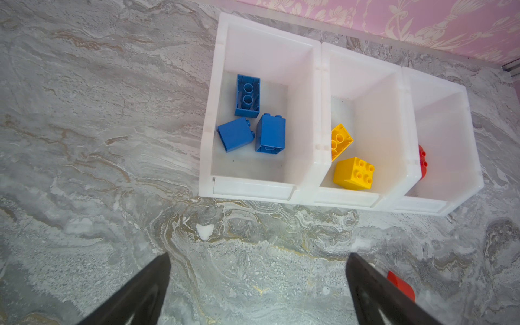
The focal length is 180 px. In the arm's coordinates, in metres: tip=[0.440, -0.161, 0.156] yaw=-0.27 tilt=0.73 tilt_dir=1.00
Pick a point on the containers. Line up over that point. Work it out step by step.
Containers: at (317, 118)
Going straight down, the gripper lands at: (227, 229)
Offset right in the picture ~ 0.084 m
Offset up in the picture ~ 0.112 m
Picture right, in the arm's axes = (cos(yaw), sin(yaw)) = (cos(-0.27), sin(-0.27)) = (0.964, -0.267)
Picture up, in the arm's axes = (-sin(yaw), cos(yaw)) = (0.267, 0.964)
Move = offset right * picture right + offset up * picture up = 0.084 * (0.964, -0.267) + 0.112 * (0.267, 0.964) = (0.111, 0.086) m
Goal = tip + move = (0.440, -0.161) + (0.111, 0.086) = (0.551, -0.075) m
Distance to move = sqrt(0.111**2 + 0.086**2) = 0.140 m
Lined up before moving (within 0.02 m)? 0.140 >= 0.02, so no
